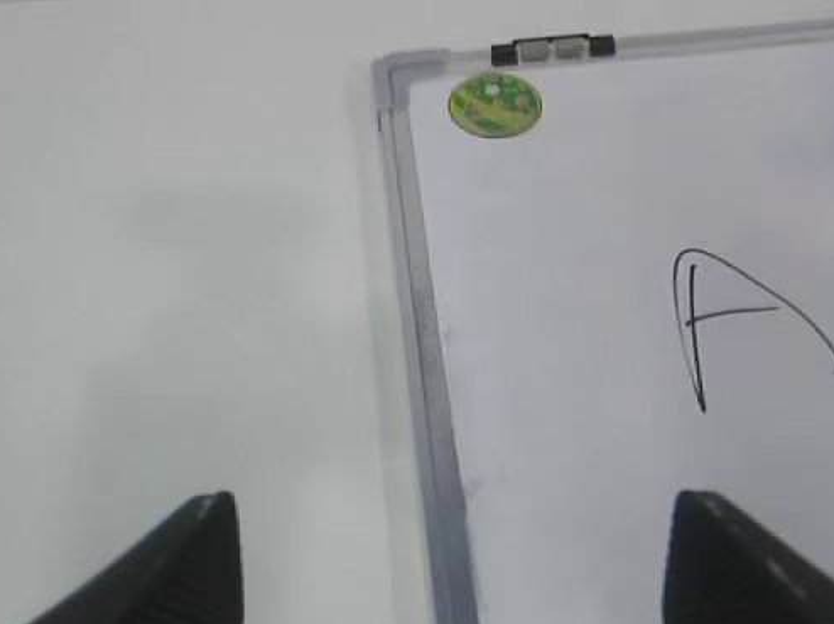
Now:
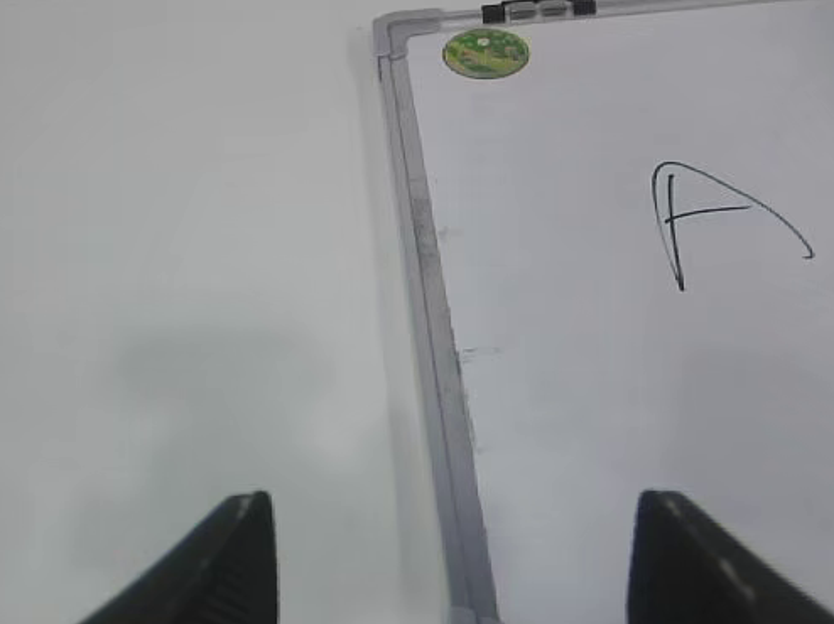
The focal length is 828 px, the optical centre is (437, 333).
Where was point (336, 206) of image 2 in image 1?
[333, 297]
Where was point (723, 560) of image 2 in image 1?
on the gripper
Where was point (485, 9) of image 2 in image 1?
[495, 49]
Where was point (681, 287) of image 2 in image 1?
[701, 405]
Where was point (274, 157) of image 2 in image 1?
[266, 234]
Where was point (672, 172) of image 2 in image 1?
[695, 262]
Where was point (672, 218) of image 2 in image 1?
[694, 320]
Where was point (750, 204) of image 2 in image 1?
[778, 305]
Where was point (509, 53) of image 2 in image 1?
[520, 104]
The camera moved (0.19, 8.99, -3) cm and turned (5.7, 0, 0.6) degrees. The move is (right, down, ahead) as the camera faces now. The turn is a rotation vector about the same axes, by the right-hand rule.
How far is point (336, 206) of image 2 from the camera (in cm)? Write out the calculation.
In image 1: (333, 297)
Lens distortion: small
Corrected for the turn = (333, 297) rotated by (-5.7, 0, -0.6) degrees = (333, 381)
Shift in y = 381 - 206 = 175 px
Pixels from centre = 381 - 333 = 48 px
Depth = (focal length * move down - pixels from centre * move ahead) / shift = (828 * 8.99 - 48 * (-3)) / 175 = (7443.72 - (-144)) / 175 = 7587.72 / 175 = 43.4 cm
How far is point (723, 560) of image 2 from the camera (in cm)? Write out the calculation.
In image 1: it moves with the camera, so can't triangulate
Depth by eye ≈ 9.5 cm
